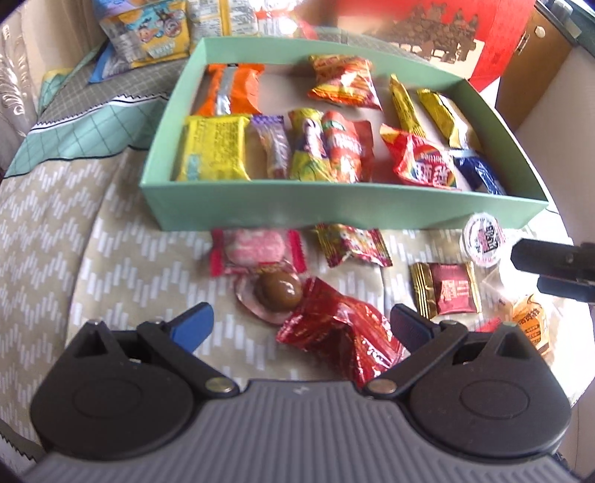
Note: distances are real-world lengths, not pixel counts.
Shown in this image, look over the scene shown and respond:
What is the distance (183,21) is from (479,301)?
49.4 cm

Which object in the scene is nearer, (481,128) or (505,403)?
(505,403)

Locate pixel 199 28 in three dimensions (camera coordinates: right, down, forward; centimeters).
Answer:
(-14.3, -29.9, 28.9)

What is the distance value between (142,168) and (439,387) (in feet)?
0.860

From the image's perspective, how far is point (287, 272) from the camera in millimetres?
184

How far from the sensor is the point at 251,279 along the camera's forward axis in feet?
0.602

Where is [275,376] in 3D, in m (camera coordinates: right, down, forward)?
(-0.016, 0.088, 0.161)

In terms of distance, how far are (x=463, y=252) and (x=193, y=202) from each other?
22.4 centimetres

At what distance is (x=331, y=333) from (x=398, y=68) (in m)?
0.348

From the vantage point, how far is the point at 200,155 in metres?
0.205

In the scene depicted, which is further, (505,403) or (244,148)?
(244,148)

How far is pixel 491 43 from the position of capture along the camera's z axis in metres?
0.406

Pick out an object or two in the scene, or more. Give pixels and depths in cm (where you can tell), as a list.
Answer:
- red-edged clear packet (257,250)
- shallow mint-green cardboard box (334,211): 19.4 cm
- small red-and-yellow flowered sachet (351,243): 19.5 cm
- beige patterned tablecloth (55,230)
- orange bar (231,88): 25.1 cm
- yellow square packet (211,148): 21.0 cm

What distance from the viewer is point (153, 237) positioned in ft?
0.627

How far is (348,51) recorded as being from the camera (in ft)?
0.949

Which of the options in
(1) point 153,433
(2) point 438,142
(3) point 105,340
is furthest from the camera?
(2) point 438,142

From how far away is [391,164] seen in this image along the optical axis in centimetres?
25.6

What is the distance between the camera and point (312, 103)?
0.289 m
